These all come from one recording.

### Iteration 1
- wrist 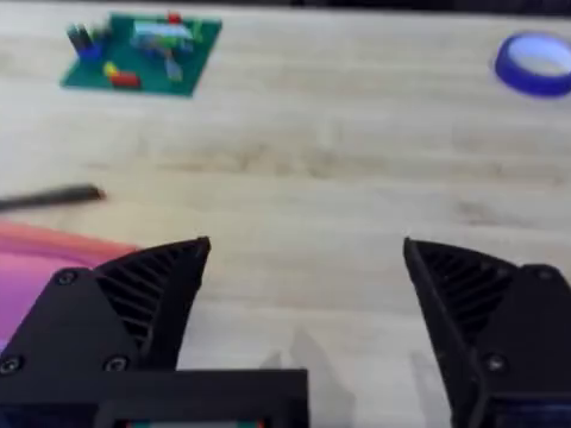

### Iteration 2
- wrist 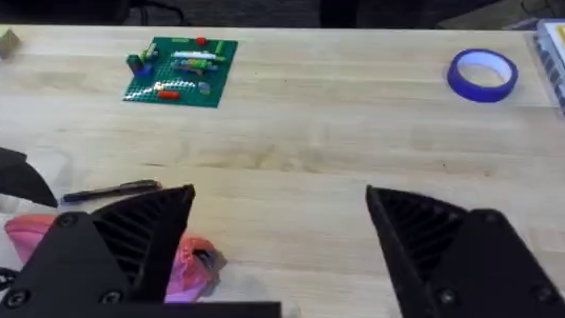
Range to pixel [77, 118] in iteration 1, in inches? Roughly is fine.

It's roughly 19 in from the lens.


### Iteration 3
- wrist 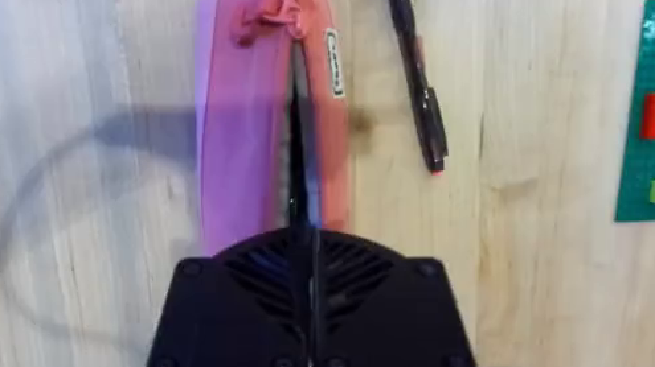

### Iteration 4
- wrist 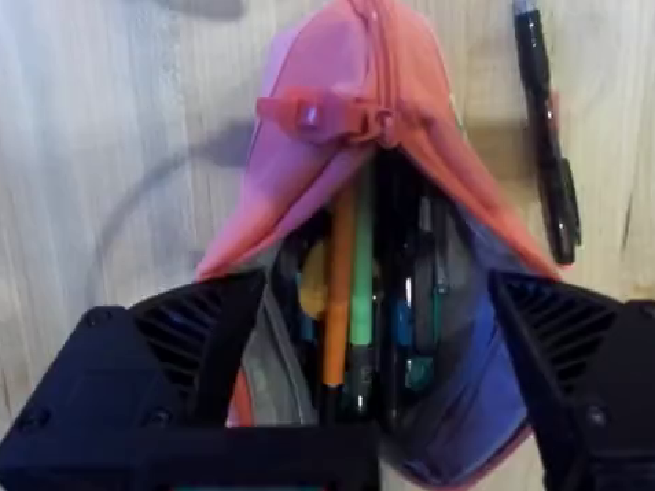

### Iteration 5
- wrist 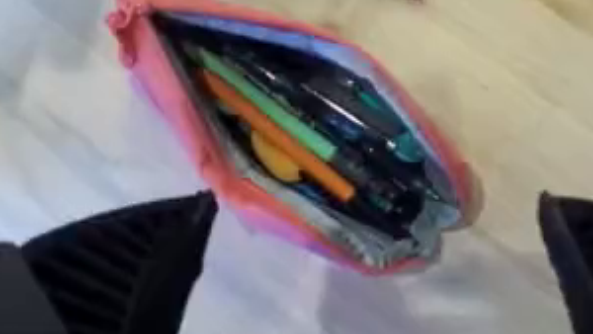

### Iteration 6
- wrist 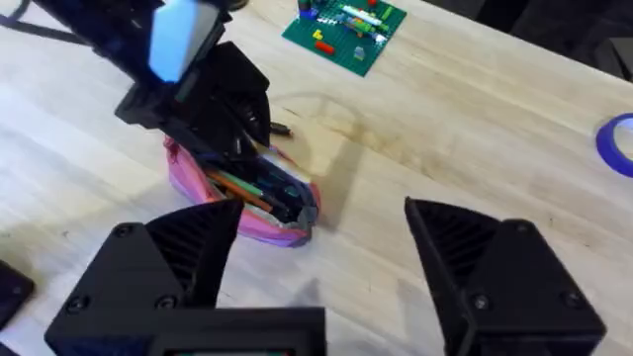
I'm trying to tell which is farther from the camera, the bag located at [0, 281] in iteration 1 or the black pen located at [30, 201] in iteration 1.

The black pen is farther.

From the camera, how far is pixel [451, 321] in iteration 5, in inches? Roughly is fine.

The depth is 16 in.

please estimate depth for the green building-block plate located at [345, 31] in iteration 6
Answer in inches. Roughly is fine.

I'd say 24 in.

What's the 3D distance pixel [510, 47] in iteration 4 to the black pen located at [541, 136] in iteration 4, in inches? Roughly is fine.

Looks like 2 in.

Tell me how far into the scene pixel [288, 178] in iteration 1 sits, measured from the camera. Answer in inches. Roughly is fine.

Around 17 in.

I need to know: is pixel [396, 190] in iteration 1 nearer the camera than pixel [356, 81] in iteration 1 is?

Yes

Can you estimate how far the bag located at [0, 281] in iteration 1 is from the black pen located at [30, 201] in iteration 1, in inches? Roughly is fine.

Around 6 in.

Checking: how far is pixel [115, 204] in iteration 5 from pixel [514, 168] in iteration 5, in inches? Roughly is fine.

I get 10 in.

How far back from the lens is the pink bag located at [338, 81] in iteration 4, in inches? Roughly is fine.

I'd estimate 7 in.

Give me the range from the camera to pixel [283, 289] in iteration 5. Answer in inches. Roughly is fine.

Roughly 17 in.

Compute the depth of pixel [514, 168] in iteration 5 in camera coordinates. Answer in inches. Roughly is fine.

It's about 16 in away.

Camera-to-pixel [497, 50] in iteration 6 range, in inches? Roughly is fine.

Somewhere near 24 in.

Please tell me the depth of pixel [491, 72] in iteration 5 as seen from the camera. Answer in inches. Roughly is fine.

Approximately 17 in.

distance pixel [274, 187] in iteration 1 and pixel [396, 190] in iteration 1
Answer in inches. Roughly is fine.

I'd say 5 in.

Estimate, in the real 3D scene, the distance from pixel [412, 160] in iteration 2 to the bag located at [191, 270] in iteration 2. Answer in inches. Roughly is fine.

Close to 13 in.

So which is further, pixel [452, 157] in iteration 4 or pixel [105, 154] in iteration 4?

Pixel [105, 154] in iteration 4, it's more distant.

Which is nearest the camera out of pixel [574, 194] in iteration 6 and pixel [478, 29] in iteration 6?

That would be pixel [574, 194] in iteration 6.

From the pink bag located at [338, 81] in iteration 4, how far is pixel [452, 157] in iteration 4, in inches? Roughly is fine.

Somewhere around 2 in.

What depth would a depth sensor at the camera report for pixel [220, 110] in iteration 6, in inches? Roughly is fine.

Depth: 12 in.

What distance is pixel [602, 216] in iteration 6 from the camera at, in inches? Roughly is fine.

It's roughly 20 in from the lens.

